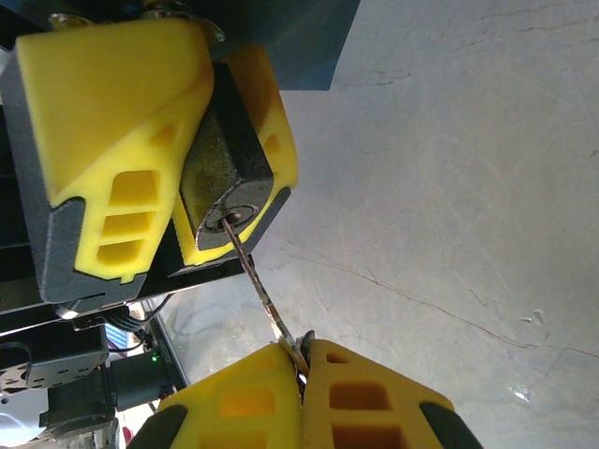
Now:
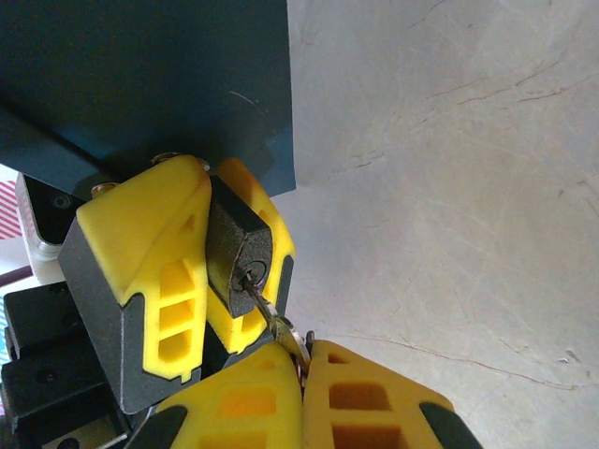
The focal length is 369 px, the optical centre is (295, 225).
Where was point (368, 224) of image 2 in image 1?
[369, 149]
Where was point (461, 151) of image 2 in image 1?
[500, 87]
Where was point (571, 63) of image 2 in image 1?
out of view
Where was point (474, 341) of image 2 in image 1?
[443, 288]
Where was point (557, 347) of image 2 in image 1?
[526, 307]
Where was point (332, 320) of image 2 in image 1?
[301, 242]
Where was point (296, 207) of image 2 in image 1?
[293, 117]
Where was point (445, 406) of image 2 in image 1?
on the gripper
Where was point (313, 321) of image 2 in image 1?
[280, 240]
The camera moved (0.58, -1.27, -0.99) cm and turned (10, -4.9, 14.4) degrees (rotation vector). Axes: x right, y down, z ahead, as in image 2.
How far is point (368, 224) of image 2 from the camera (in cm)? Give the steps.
Same point in image 1: (369, 149)
Lens distortion: small
With the camera's turn undone = (369, 149) rotated by (-10, 4.9, -14.4) degrees = (387, 193)
Shift in y = 193 − 224 = -31 px
Pixels from centre = 193 − 225 = -32 px
Depth = (focal length × move down − pixels from centre × move ahead) ÷ shift = (369 × (-1.27) − (-32) × (-0.99)) ÷ (-31) = (-468.63 − 31.68) ÷ (-31) = -500.31 ÷ (-31) = 16.1 cm
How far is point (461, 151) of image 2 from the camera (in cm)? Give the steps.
Same point in image 1: (500, 87)
Lens distortion: small
With the camera's turn undone = (500, 87) rotated by (-10, 4.9, -14.4) degrees = (496, 102)
Shift in y = 102 − 151 = -49 px
Pixels from centre = 102 − 225 = -123 px
Depth = (focal length × move down − pixels from centre × move ahead) ÷ shift = (369 × (-1.27) − (-123) × (-0.99)) ÷ (-49) = (-468.63 − 121.77) ÷ (-49) = -590.4 ÷ (-49) = 12.0 cm
